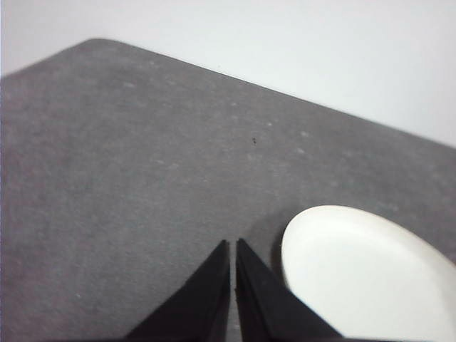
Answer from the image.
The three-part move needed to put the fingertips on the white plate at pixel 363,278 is 0.122 m right, 0.131 m down and 0.147 m forward.
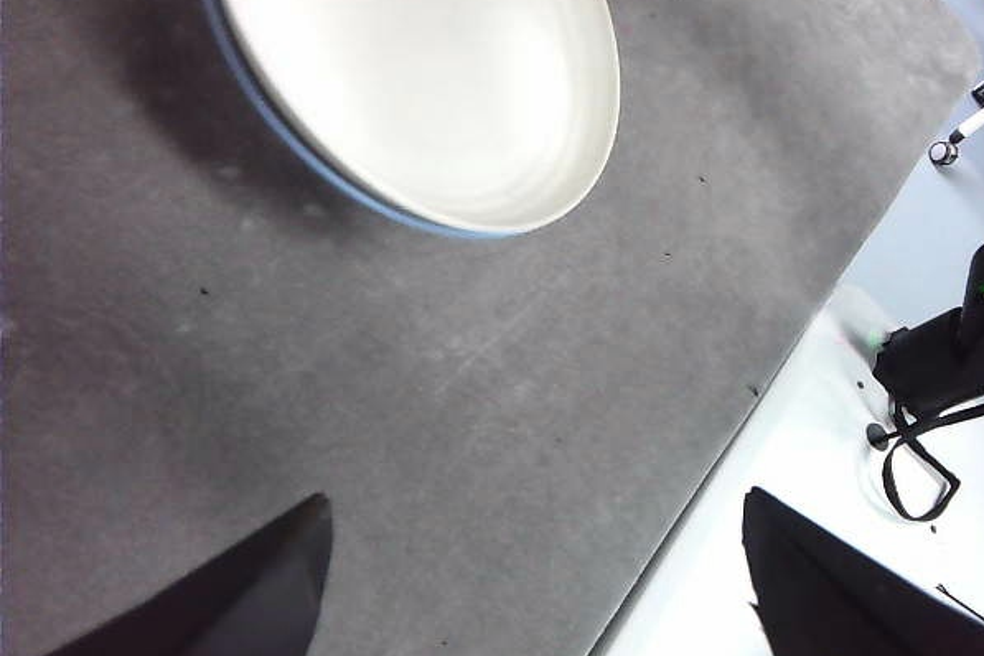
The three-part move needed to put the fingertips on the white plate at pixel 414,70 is 0.060 m left, 0.063 m up and 0.270 m forward.
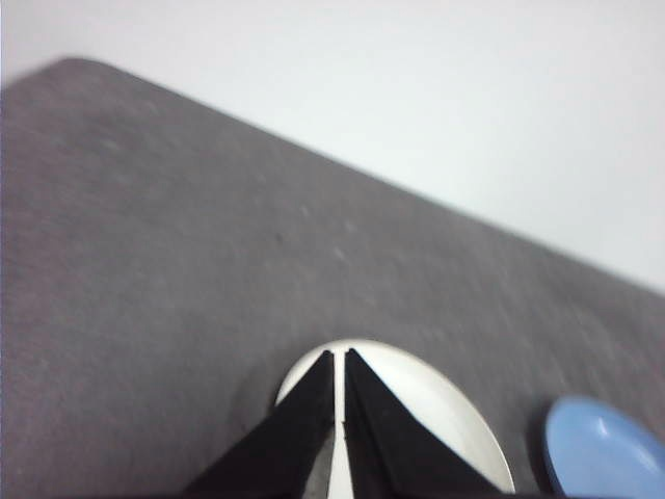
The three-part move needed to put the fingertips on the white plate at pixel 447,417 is 0.094 m right, 0.216 m down and 0.238 m forward.
